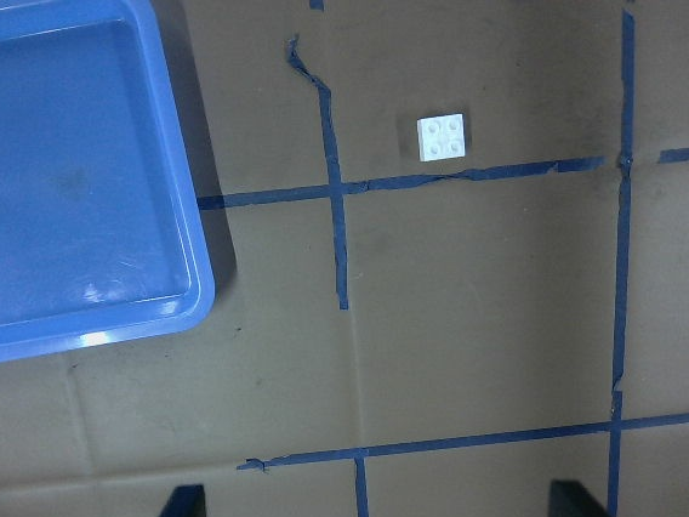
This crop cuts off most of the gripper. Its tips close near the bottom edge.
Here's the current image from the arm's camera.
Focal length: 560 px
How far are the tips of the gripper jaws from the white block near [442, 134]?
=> 33 centimetres, roughly.
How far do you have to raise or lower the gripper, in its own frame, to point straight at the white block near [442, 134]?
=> It's 15 centimetres up.
